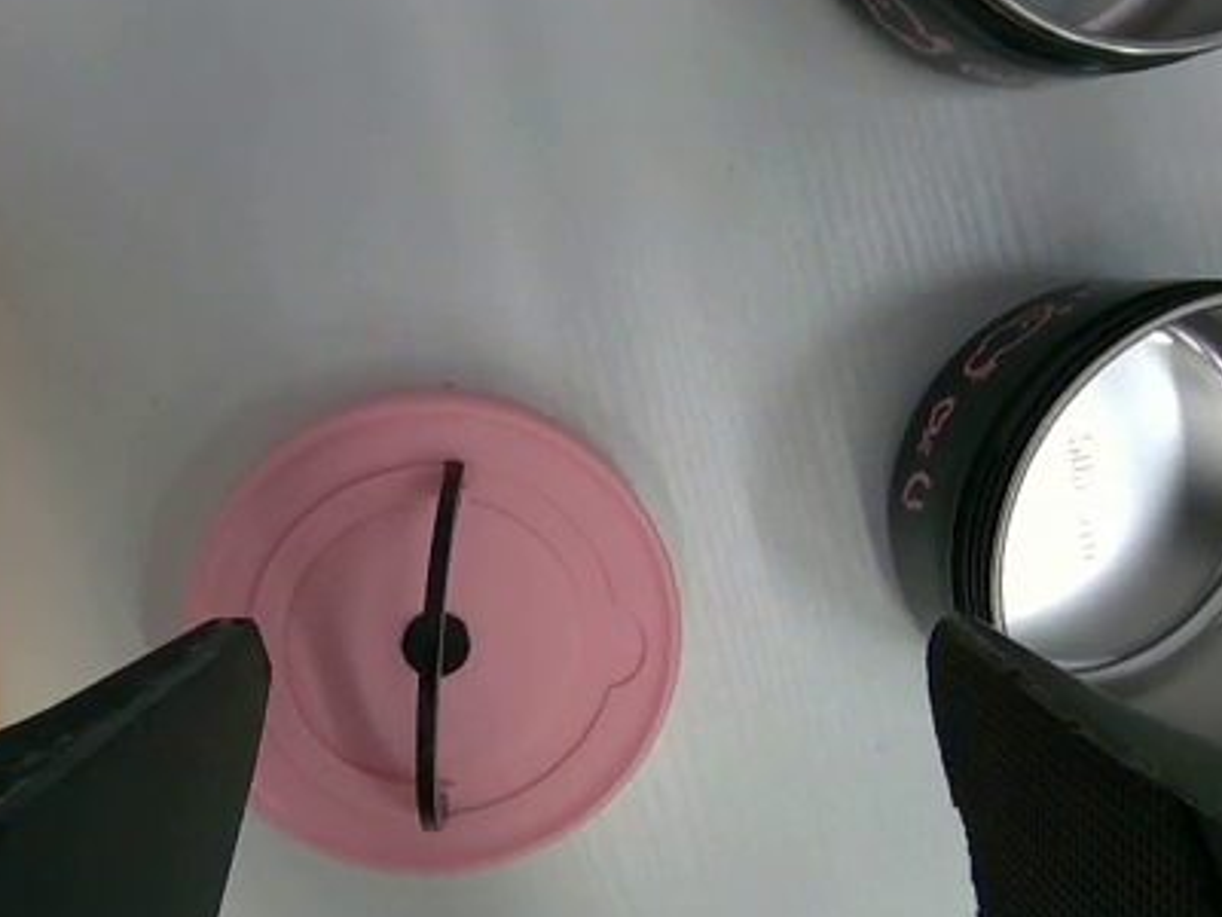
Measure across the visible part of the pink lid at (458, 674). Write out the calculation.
Physical span: about 12.1 cm
Endpoints: (361, 404), (522, 850)
Span in pixels = sqrt((522 - 361)^2 + (850 - 404)^2) = 474 px
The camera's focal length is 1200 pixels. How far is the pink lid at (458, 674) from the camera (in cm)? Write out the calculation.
Depth = focal length * physical span / span in pixels = 1200 * 12.1 / 474 = 30.6 cm
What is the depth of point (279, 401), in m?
0.292
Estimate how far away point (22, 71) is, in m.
0.270
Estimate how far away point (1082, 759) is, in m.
0.101
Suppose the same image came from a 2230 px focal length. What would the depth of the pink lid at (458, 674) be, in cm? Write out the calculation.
Depth = focal length * physical span / span in pixels = 2230 * 12.1 / 474 = 56.9 cm
